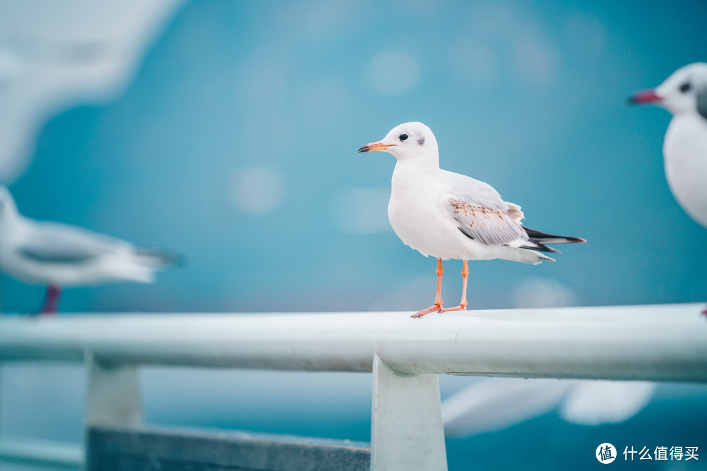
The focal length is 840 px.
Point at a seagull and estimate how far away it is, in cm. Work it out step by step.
Pixel: (452, 211)
Opposite edges: (371, 143), (535, 264)
Apparent span = √((535 − 371)² + (264 − 143)²) = 204 px
Real span ≈ 30.0 cm
Distance = focal length × real span / apparent span = 840 × 30.0 / 204 = 123.5 cm
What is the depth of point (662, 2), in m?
1.67
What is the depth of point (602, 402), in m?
1.71
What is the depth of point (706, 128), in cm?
114.1
